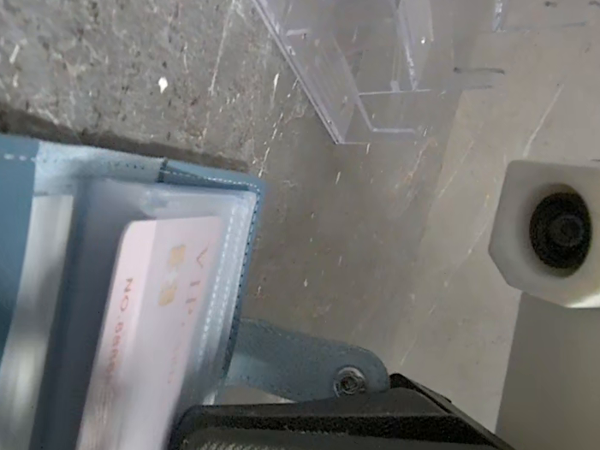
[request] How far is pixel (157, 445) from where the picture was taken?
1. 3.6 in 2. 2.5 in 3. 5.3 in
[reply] 3.
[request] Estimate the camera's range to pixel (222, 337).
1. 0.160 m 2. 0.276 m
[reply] 1.
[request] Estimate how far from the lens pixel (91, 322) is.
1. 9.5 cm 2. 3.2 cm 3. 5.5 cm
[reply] 1.
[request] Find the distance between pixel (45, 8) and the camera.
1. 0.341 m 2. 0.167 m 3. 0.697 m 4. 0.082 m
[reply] 4.
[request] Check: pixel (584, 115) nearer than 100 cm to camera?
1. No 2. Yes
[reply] 2.
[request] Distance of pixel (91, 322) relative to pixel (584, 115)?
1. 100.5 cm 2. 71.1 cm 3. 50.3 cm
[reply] 2.
